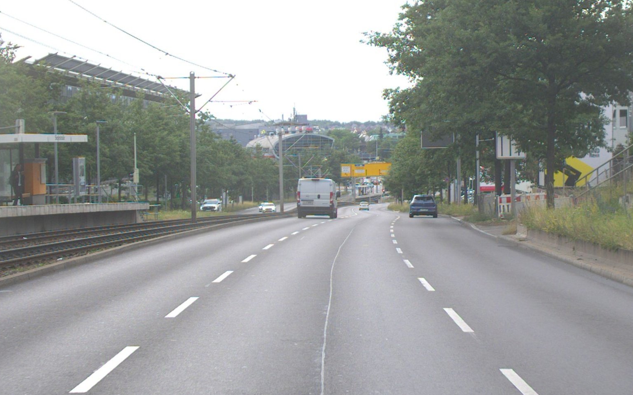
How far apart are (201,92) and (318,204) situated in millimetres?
11365

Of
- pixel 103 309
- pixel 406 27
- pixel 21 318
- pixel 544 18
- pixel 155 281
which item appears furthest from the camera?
pixel 406 27

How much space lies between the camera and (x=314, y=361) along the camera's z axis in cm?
1287

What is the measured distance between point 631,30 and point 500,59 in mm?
4015

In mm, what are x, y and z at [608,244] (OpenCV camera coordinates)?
(5642, 905, 27134)

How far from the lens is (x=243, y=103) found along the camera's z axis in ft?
227

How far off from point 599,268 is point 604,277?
1.40 metres

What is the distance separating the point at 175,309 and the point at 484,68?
88.7 ft

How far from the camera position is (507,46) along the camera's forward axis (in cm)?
4187

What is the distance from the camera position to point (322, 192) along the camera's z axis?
77.7 metres

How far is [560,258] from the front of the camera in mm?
31507

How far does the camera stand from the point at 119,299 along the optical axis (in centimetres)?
2000

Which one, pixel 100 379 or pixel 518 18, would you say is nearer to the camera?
pixel 100 379

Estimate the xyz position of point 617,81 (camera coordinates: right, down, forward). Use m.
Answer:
(9.02, -3.45, 42.11)

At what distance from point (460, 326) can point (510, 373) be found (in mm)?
4021

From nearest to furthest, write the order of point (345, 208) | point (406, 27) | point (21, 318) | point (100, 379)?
point (100, 379) < point (21, 318) < point (406, 27) < point (345, 208)

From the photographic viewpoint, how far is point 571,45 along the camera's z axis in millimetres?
41123

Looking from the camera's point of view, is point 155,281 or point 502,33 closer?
point 155,281

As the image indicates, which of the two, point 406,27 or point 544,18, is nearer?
point 544,18

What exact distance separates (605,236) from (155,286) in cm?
1051

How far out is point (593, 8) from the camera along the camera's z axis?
4193cm

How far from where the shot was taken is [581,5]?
4260 cm

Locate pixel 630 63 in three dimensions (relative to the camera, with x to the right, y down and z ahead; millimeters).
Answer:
(10365, -4384, 46331)
